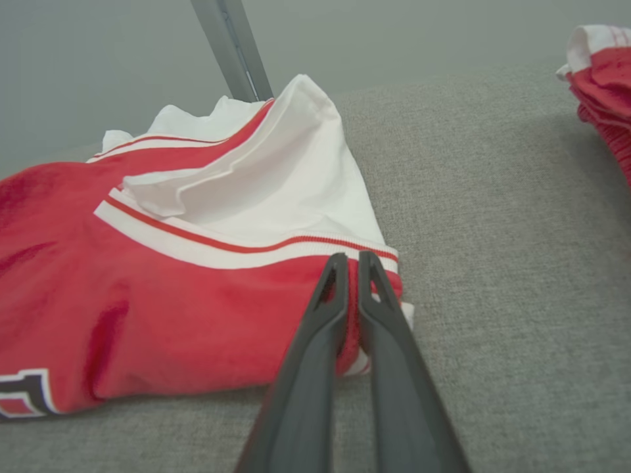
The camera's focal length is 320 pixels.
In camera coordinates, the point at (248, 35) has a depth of 519 millimeters.
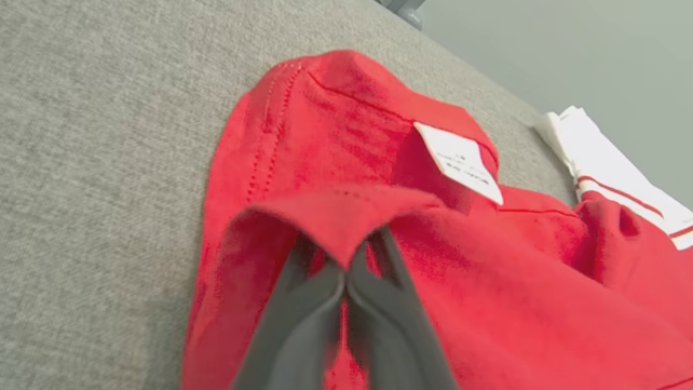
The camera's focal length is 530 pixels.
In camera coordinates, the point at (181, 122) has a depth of 151 millimeters.
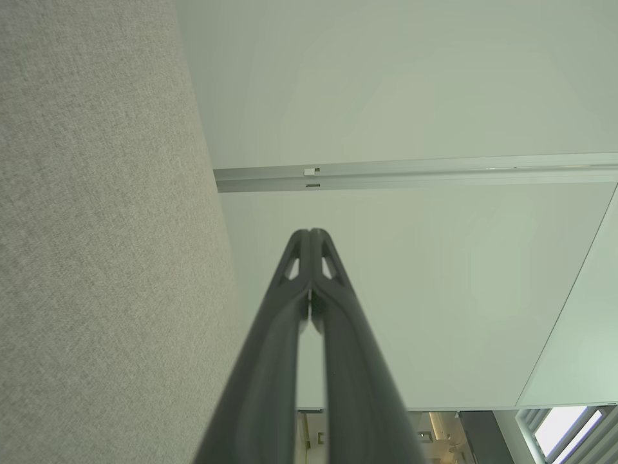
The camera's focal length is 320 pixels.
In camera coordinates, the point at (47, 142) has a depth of 153 millimeters.
